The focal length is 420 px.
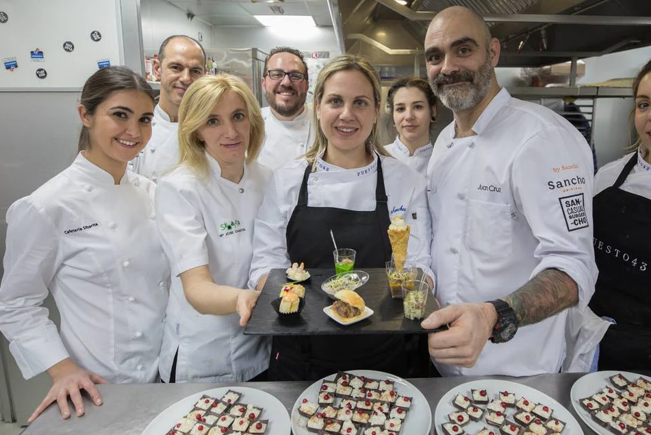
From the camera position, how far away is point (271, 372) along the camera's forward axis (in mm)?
1864

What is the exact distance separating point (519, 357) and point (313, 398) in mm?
814

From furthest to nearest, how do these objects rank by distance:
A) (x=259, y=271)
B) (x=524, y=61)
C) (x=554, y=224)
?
(x=524, y=61)
(x=259, y=271)
(x=554, y=224)

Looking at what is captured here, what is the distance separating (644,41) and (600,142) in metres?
1.90

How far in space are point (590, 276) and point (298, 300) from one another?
0.98 m

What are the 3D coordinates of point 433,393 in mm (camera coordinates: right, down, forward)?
(349, 552, 1340)

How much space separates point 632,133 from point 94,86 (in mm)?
2779

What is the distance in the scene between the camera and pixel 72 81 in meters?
2.74

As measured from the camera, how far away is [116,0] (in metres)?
2.56

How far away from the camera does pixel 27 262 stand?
5.46ft

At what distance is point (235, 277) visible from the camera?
1795mm

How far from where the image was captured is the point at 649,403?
1192 mm

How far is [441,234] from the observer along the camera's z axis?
1686 mm

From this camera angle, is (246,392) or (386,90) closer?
(246,392)

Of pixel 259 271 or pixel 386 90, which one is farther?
pixel 386 90

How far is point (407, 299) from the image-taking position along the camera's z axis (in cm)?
126

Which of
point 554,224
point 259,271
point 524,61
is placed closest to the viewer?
point 554,224

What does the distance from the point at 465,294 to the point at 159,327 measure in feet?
4.23

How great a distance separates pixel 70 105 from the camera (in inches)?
110

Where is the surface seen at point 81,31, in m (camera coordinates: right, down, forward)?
(-1.46, -1.14, 2.63)

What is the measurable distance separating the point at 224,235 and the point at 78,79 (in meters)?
1.74

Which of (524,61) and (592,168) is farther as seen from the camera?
(524,61)

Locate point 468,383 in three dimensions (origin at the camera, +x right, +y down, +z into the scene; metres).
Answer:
(0.47, 0.53, 1.35)
